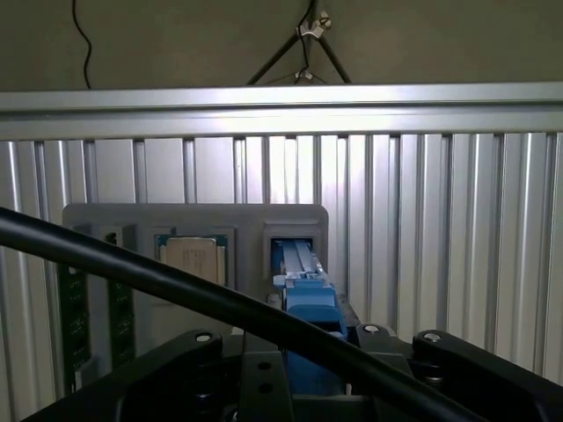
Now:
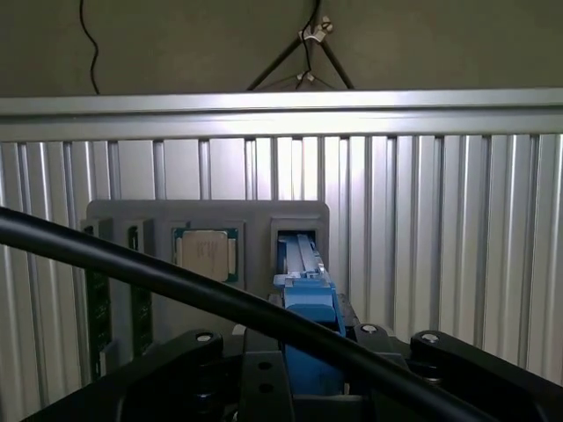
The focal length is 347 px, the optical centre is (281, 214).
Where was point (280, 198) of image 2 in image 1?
[272, 201]
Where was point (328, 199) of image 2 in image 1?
[325, 202]
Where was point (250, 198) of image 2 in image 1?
[239, 201]
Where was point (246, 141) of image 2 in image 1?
[235, 140]
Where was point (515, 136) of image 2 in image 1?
[530, 134]
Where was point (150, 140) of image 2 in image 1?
[130, 139]
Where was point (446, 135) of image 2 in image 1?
[454, 134]
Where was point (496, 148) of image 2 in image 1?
[509, 147]
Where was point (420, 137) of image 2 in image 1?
[426, 136]
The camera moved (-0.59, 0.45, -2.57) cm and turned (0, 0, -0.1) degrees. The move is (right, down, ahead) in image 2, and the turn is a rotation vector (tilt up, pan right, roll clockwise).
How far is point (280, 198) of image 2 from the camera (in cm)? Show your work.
Match in image 1: (272, 201)
Lens distortion: small
With the camera's turn undone = (272, 201) rotated by (0, 0, 0.1) degrees = (272, 201)
Parallax in x = 272 − 280 = -8 px, too small to triangulate
Estimated depth ≈ 29.5 cm
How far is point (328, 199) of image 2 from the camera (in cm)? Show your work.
Match in image 1: (325, 202)
Lens distortion: small
With the camera's turn undone = (325, 202) rotated by (0, 0, 0.1) degrees = (325, 202)
Parallax in x = 325 − 328 = -3 px, too small to triangulate
Estimated depth ≈ 29.6 cm
